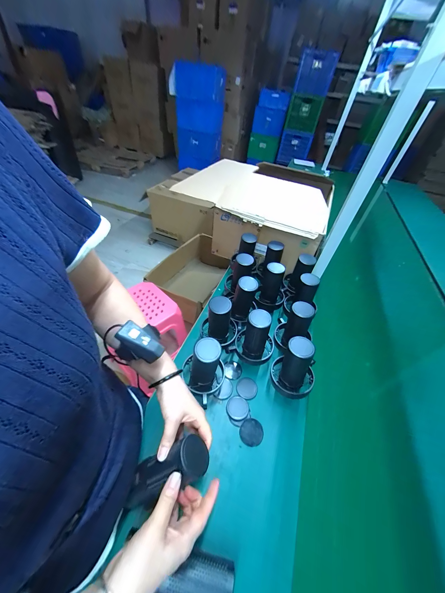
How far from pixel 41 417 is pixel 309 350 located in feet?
1.343

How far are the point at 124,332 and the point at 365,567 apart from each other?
26.47 inches

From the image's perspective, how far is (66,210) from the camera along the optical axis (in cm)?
21.3

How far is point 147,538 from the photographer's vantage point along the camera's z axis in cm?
23.9

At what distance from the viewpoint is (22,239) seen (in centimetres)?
14.9

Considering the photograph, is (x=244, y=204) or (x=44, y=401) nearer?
(x=44, y=401)

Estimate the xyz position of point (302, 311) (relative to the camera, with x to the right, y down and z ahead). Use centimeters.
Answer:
(18.9, 3.5, 50.3)

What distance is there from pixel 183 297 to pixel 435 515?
1.127 metres

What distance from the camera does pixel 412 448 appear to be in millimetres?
531

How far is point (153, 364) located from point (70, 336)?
198 mm

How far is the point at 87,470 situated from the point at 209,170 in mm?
1101

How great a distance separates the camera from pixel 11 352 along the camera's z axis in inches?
5.24

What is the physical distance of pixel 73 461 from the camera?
18.5 centimetres

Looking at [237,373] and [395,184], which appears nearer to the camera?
[237,373]

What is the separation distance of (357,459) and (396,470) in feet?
0.258

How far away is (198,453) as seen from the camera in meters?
0.323

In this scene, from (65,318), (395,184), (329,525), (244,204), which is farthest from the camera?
(395,184)

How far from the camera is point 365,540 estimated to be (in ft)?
1.513

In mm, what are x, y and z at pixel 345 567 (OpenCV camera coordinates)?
(253, 554, 438)

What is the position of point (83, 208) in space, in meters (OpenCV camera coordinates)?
(-0.149, -0.094, 0.229)

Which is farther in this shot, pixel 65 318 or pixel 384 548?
pixel 384 548

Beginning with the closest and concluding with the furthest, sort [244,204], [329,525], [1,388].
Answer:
1. [1,388]
2. [329,525]
3. [244,204]

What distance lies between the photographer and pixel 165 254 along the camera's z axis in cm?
214.2
